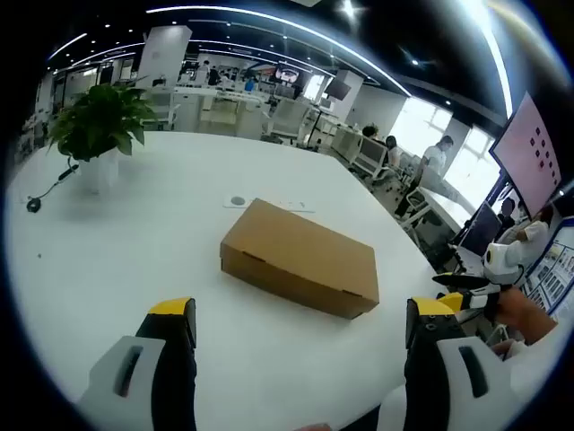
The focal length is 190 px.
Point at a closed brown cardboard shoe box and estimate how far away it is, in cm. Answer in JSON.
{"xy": [300, 259], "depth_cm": 32.2}
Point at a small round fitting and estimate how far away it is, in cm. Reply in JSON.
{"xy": [238, 201], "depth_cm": 52.8}
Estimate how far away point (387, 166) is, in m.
2.916
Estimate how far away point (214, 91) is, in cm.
264.6
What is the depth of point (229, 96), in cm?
247.3
